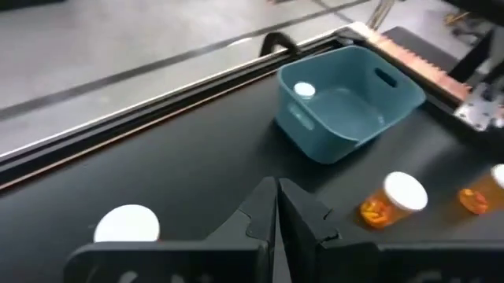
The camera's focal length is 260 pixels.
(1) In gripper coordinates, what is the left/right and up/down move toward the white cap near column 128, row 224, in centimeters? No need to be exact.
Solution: 11 cm to the left; 7 cm down.
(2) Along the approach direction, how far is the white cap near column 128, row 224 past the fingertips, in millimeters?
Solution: 71 mm.
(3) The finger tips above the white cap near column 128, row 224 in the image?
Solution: Yes.
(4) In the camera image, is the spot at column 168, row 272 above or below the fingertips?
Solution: Below.
